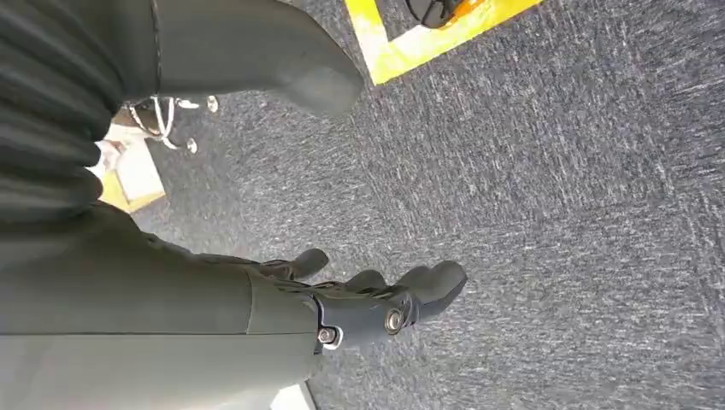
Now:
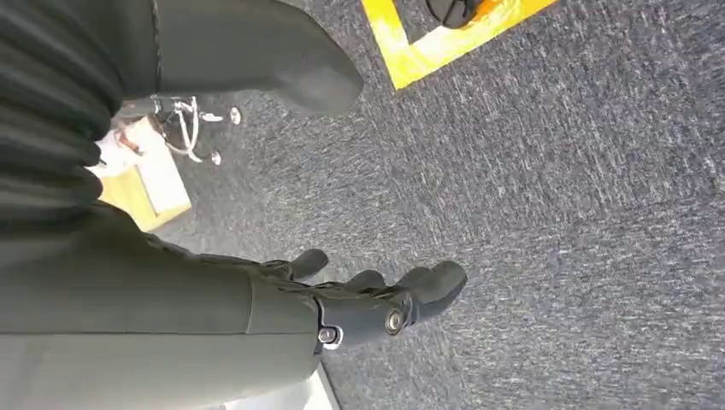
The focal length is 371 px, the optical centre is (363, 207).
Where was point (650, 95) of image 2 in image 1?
[610, 103]
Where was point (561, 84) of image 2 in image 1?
[531, 88]
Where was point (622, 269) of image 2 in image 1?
[581, 265]
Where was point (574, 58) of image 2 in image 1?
[544, 64]
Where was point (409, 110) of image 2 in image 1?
[387, 106]
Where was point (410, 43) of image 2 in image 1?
[390, 40]
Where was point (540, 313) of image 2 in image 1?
[505, 306]
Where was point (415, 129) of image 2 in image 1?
[392, 125]
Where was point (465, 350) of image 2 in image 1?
[434, 341]
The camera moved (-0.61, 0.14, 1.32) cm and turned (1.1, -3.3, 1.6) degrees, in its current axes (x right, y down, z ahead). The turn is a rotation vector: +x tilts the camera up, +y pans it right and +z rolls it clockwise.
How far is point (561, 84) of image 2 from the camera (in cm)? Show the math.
Same point in image 1: (531, 88)
Lens distortion: small
Corrected for the turn = (531, 88) rotated by (-1.1, 3.3, -1.6) degrees = (553, 88)
Shift in x = 553 - 561 = -8 px, too small to triangulate
Estimated depth ≈ 53.8 cm
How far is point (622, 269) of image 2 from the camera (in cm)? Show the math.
Same point in image 1: (581, 265)
Lens distortion: small
Corrected for the turn = (581, 265) rotated by (-1.1, 3.3, -1.6) degrees = (613, 268)
Shift in x = 613 - 622 = -9 px, too small to triangulate
Estimated depth ≈ 56.1 cm
